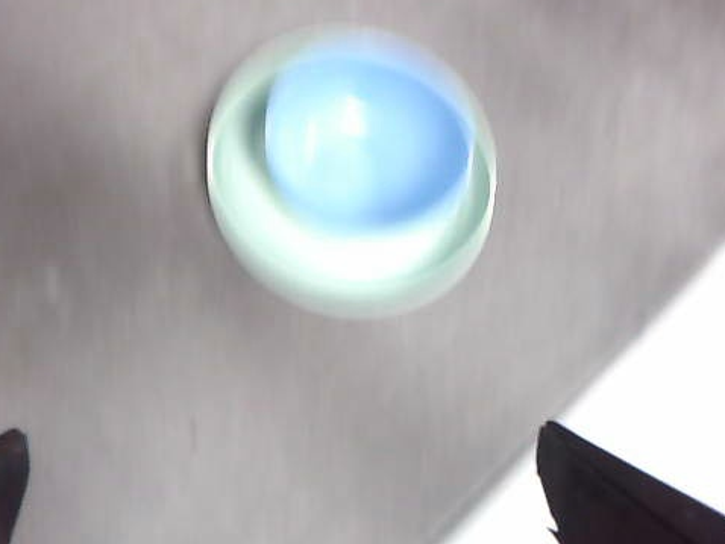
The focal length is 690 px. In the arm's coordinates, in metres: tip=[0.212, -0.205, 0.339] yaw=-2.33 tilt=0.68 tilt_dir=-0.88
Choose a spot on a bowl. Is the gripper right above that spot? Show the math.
Bowl: pixel (366, 135)
Going straight down, the gripper lands at: (240, 488)
Error right in the picture ≈ 0.085 m
Error up in the picture ≈ 0.240 m
Picture right, in the arm's axes = (cos(yaw), sin(yaw)) = (cos(-2.33), sin(-2.33)) = (-0.688, -0.725)
Picture up, in the arm's axes = (-sin(yaw), cos(yaw)) = (0.725, -0.688)
Move = error right × picture right + error up × picture up = 0.085 × (-0.688, -0.725) + 0.240 × (0.725, -0.688) = (0.116, -0.227) m
Target = tip + move = (0.212, -0.205) + (0.116, -0.227) = (0.328, -0.432) m
Length of the move = √(0.116² + (-0.227)²) = 0.255 m
Lined up (within 0.02 m)? 0.255 ≥ 0.02, so no
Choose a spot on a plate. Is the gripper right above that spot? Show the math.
Plate: pixel (290, 240)
Going straight down, the gripper lands at: (240, 488)
Error right in the picture ≈ 0.030 m
Error up in the picture ≈ 0.161 m
Picture right, in the arm's axes = (cos(yaw), sin(yaw)) = (cos(-2.33), sin(-2.33)) = (-0.688, -0.725)
Picture up, in the arm's axes = (-sin(yaw), cos(yaw)) = (0.725, -0.688)
Move = error right × picture right + error up × picture up = 0.030 × (-0.688, -0.725) + 0.161 × (0.725, -0.688) = (0.096, -0.133) m
Target = tip + move = (0.212, -0.205) + (0.096, -0.133) = (0.308, -0.338) m
Length of the move = √(0.096² + (-0.133)²) = 0.164 m
Lined up (within 0.02 m)? 0.164 ≥ 0.02, so no
